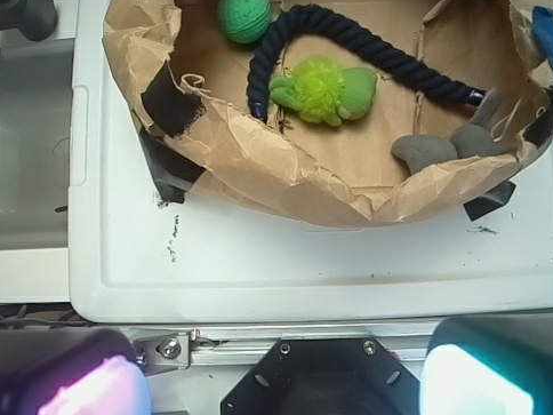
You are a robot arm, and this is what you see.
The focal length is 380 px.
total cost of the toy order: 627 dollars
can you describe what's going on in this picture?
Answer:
a crinkled brown paper container sits on a white surface, held with pieces of black tape. inside it are a dark rope, a fuzzy green toy, a textured green round thing and a soft-looking grey object. parts of a gripper show along the bottom edge, with pinkish and teal glows at the two sides.
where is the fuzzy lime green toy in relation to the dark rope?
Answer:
it's inside the paper container, under the arch of the dark rope.
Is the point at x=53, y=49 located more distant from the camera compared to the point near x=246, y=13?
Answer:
Yes.
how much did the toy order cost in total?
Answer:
627 dollars
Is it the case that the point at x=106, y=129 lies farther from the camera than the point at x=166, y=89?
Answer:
Yes.
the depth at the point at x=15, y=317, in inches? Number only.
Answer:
12.0
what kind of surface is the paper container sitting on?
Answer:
a white plastic-looking surface
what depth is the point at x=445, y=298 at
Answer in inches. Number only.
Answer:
11.0
